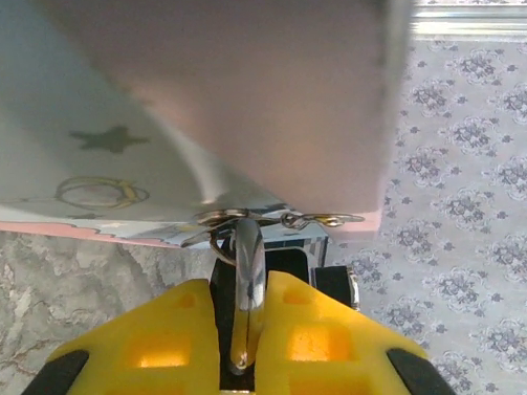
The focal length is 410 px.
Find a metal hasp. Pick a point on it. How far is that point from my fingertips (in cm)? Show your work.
Where the fingertips would meet: pixel (234, 307), depth ≈ 9.3 cm
Metal hasp: pixel (247, 238), depth ≈ 7.8 cm
Forward = object depth - fingertip depth = 7.8 - 9.3 = -1.5 cm
Right of the fingertips ≈ 0.2 cm
Down from the fingertips ≈ -1.9 cm
Straight-line distance = √(forward² + right² + down²) = √((-1.5)² + 0.2² + (-1.9)²) = 2.4 cm
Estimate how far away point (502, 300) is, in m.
0.561
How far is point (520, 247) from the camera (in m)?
0.570
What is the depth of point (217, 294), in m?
0.083
